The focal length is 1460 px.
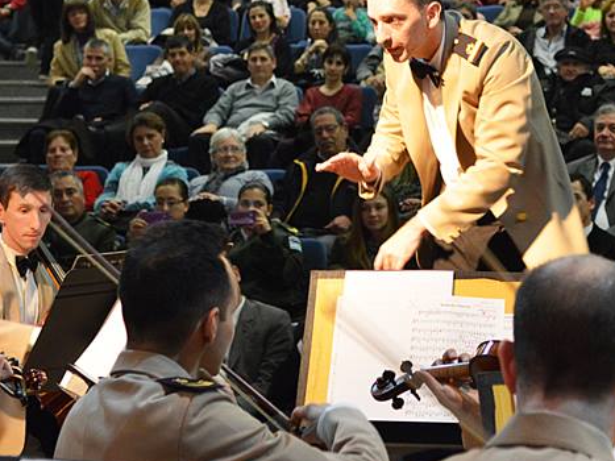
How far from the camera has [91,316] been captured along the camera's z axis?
11.8 feet

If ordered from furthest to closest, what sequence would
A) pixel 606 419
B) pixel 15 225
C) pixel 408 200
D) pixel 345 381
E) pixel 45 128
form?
pixel 45 128
pixel 408 200
pixel 15 225
pixel 345 381
pixel 606 419

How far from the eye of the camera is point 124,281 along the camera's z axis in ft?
7.73

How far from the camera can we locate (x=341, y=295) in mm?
3553

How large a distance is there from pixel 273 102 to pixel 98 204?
122 cm

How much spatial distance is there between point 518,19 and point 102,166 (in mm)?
2516

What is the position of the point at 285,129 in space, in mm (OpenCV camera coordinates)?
(-118, -529, 7700)

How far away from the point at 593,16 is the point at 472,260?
15.3ft

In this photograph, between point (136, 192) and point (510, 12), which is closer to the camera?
point (136, 192)

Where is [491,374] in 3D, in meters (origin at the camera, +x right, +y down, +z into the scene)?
(0.31, 0.24, 2.43)

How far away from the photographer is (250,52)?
7960 millimetres

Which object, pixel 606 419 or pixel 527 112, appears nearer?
pixel 606 419

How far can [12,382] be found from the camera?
3599 mm

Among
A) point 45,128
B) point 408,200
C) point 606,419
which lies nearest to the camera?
point 606,419

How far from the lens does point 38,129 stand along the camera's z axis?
810 centimetres

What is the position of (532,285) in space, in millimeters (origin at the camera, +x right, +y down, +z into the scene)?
(277, 68, 1795)

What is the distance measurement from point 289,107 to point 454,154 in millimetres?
4063

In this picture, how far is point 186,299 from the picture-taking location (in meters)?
2.34

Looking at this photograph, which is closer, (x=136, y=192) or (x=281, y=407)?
(x=281, y=407)

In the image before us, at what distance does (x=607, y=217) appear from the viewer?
6.37 m

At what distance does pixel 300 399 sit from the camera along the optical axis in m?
3.45

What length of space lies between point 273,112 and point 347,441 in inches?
217

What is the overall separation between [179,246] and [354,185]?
4.35m
